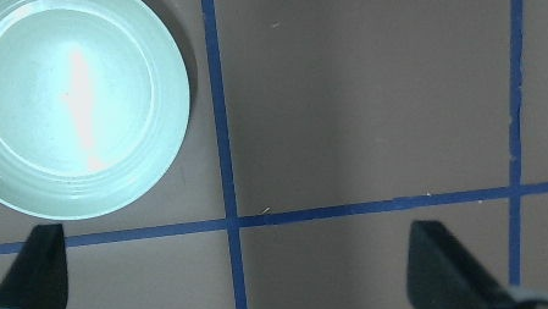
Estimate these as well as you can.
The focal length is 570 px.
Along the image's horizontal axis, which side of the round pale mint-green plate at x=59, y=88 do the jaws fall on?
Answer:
Right
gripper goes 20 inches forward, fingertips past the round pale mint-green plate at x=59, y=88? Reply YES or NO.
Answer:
YES
